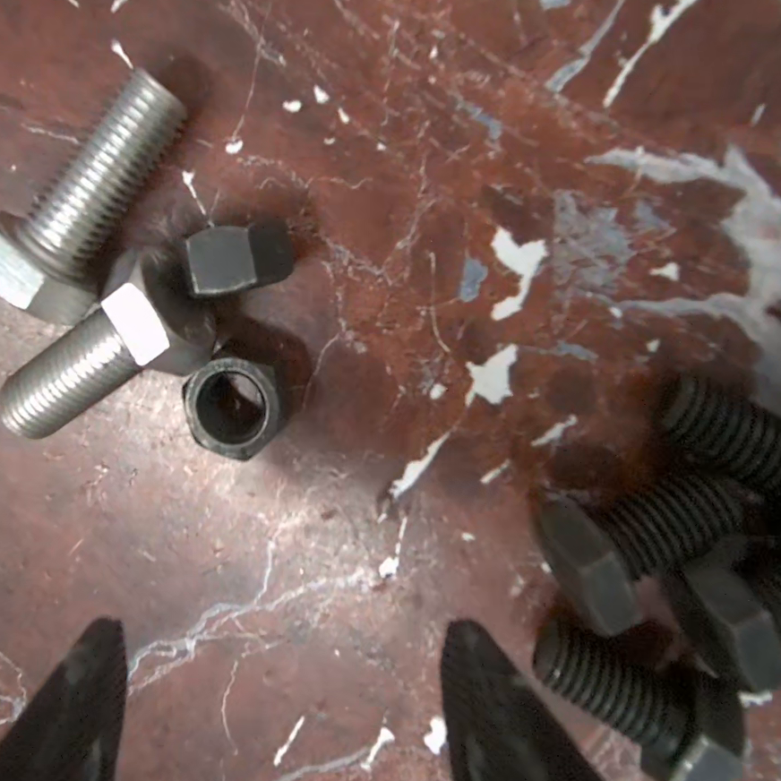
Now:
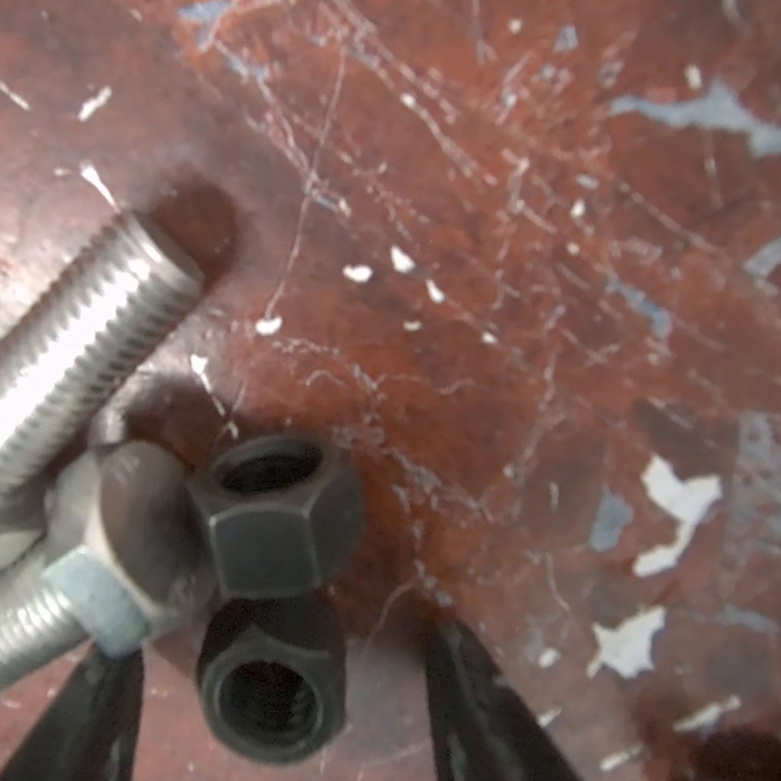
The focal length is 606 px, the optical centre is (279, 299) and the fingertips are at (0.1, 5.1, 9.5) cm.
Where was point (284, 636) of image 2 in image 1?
[243, 355]
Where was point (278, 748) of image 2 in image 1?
[238, 442]
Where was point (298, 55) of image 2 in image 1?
out of view
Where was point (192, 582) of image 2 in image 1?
[196, 332]
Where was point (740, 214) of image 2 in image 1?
[538, 49]
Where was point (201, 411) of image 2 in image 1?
[191, 212]
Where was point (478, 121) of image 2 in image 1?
out of view
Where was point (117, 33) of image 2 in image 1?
out of view
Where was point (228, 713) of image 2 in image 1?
[202, 412]
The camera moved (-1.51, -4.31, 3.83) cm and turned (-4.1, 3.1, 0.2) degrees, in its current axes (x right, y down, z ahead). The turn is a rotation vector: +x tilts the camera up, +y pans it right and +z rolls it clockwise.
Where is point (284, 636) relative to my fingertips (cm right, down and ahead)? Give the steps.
In image 1: (243, 355)
Lens distortion: small
Corrected for the turn = (243, 355) rotated by (4.1, -3.1, -0.2) degrees = (210, 312)
Parallax in y = 312 - 636 = -324 px
Pixels from centre = 312 - 299 = 13 px
Depth = (focal length * move down - pixels from centre * move ahead) / parallax = (606 * (-4.31) - 13 * 3.83) / (-324) = (-2611.86 - 49.79) / (-324) = -2661.65 / (-324) = 8.2 cm
Right of the camera ≈ 0.1 cm
Down from the camera ≈ 4.3 cm
Offset = (right, down, depth) - fingertips = (0.1, 4.3, 8.2) - (0.1, 5.1, 9.5) = (0.0, -0.8, -1.3) cm
Between the fingers? maybe
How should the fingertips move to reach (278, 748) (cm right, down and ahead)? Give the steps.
In image 1: (238, 442)
Lens distortion: small
Corrected for the turn = (238, 442) rotated by (4.1, -3.1, -0.2) degrees = (206, 398)
Parallax in y = 398 - 748 = -350 px
Pixels from centre = 398 - 299 = 99 px
Depth = (focal length * move down - pixels from centre * move ahead) / parallax = (606 * (-4.31) - 99 * 3.83) / (-350) = (-2611.86 - 379.17) / (-350) = -2991.03 / (-350) = 8.5 cm
Right of the camera ≈ 0.0 cm
Down from the camera ≈ 5.9 cm
Offset = (right, down, depth) - fingertips = (0.0, 5.9, 8.5) - (0.1, 5.1, 9.5) = (-0.1, 0.8, -1.0) cm
Between the fingers? yes
